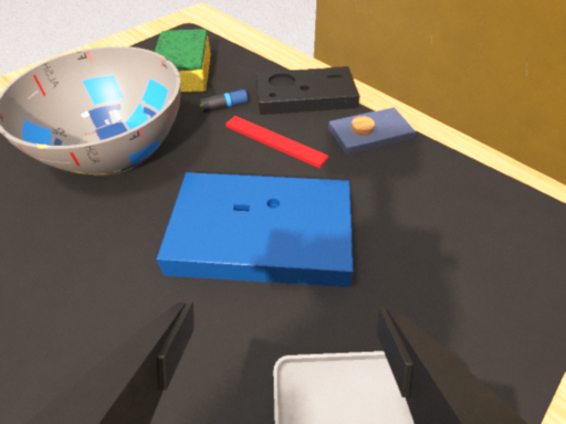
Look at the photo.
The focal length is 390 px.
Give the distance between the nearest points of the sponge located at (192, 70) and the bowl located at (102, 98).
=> 0.031 metres
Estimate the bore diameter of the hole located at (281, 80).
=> 0.030 metres
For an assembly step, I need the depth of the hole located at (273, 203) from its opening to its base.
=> 0.007 metres
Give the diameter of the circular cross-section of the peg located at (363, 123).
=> 0.022 metres
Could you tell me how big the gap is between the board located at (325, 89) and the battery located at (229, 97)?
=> 0.012 metres
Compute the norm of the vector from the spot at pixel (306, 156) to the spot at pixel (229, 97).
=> 0.116 metres
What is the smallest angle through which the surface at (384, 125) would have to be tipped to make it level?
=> 0 deg
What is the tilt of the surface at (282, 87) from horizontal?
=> 11 deg
